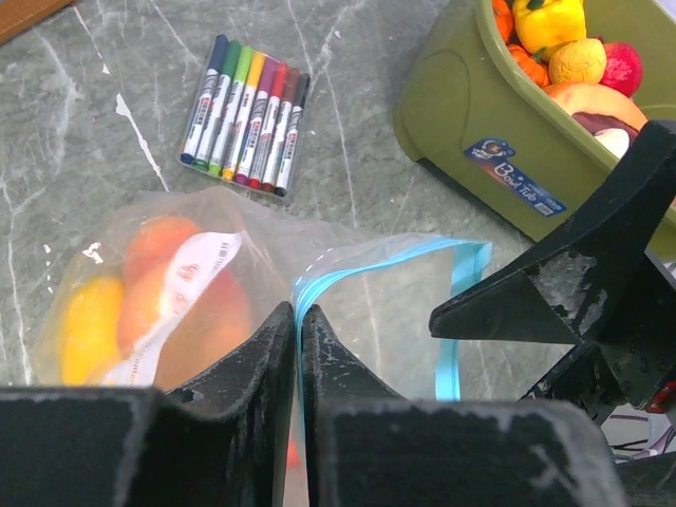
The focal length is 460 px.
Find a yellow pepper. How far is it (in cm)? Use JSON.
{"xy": [563, 31], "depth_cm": 50.1}
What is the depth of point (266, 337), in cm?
11.1
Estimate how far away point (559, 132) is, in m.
0.380
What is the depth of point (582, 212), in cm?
18.1
